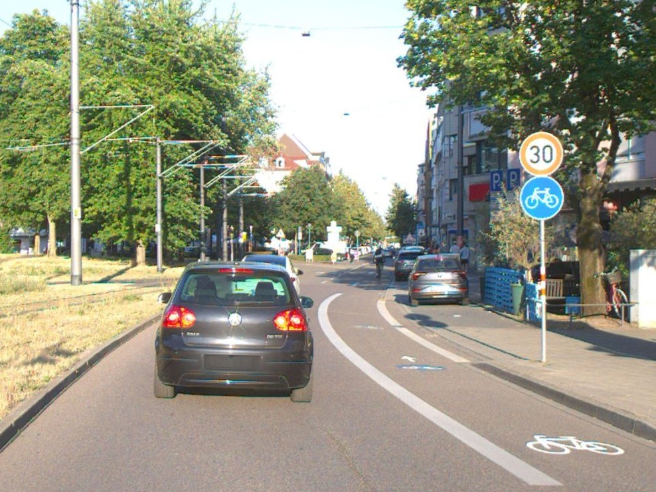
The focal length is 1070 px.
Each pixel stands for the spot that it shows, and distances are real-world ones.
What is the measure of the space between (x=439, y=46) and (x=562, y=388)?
677 inches

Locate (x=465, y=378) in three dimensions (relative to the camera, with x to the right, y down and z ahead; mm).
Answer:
(1868, 1721, 14851)

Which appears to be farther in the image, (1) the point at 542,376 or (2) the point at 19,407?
(1) the point at 542,376

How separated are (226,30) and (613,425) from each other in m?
53.0

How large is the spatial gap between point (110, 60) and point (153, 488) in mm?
55019

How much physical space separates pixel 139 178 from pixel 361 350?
1726 inches

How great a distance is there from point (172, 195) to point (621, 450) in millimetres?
53690

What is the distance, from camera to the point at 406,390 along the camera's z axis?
42.9 feet

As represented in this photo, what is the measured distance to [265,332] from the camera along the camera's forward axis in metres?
10.8

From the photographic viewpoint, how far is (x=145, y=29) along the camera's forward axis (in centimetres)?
6002

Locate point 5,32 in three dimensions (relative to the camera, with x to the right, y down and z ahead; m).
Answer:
(-21.31, -13.45, 69.64)

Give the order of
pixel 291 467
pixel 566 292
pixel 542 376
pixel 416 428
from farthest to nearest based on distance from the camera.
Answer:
pixel 566 292, pixel 542 376, pixel 416 428, pixel 291 467

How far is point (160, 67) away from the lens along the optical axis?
2442 inches

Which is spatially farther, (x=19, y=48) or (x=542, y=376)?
(x=19, y=48)

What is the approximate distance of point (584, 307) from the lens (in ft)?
83.2

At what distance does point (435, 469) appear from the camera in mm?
8293

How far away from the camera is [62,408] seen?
10670 millimetres

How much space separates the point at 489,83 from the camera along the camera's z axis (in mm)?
25008

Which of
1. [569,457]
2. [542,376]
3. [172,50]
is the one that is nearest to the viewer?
[569,457]

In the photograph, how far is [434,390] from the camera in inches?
520

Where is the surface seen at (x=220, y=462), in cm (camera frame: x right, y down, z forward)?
(-83, 160, 828)

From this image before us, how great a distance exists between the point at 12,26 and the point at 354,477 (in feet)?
230

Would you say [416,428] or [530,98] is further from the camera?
[530,98]
